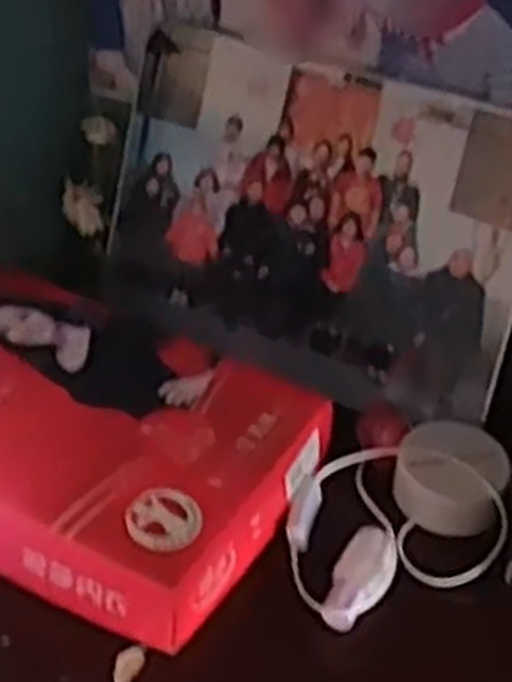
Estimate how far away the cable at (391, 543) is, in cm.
89.5
